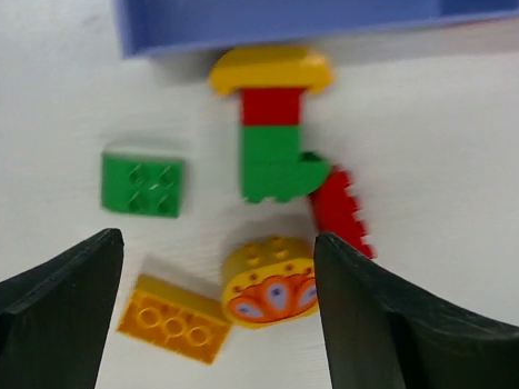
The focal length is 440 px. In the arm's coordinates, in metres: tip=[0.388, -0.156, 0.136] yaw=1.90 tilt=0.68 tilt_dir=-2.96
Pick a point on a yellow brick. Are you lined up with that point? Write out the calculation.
Yellow brick: pixel (165, 316)
Going straight down, the gripper lands at: (200, 179)
Offset right in the picture ≈ -0.022 m
Offset up in the picture ≈ -0.081 m
Picture right, in the arm's axes = (cos(yaw), sin(yaw)) = (cos(1.90), sin(1.90)) = (-0.323, 0.946)
Picture up, in the arm's axes = (-sin(yaw), cos(yaw)) = (-0.946, -0.323)
Move = offset right × picture right + offset up × picture up = -0.022 × (-0.323, 0.946) + (-0.081) × (-0.946, -0.323) = (0.084, 0.005) m
Goal = tip + move = (0.388, -0.156) + (0.084, 0.005) = (0.472, -0.151) m
Length of the move = √(0.084² + 0.005²) = 0.084 m
Lined up (within 0.02 m)? 0.084 ≥ 0.02, so no
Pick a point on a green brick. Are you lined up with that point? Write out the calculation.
Green brick: pixel (140, 186)
Going straight down, the gripper lands at: (200, 179)
Offset right in the picture ≈ -0.034 m
Offset up in the picture ≈ 0.000 m
Picture right, in the arm's axes = (cos(yaw), sin(yaw)) = (cos(1.90), sin(1.90)) = (-0.323, 0.946)
Picture up, in the arm's axes = (-sin(yaw), cos(yaw)) = (-0.946, -0.323)
Move = offset right × picture right + offset up × picture up = -0.034 × (-0.323, 0.946) + 0.000 × (-0.946, -0.323) = (0.011, -0.032) m
Goal = tip + move = (0.388, -0.156) + (0.011, -0.032) = (0.399, -0.188) m
Length of the move = √(0.011² + (-0.032)²) = 0.034 m
Lined up (within 0.02 m)? 0.034 ≥ 0.02, so no
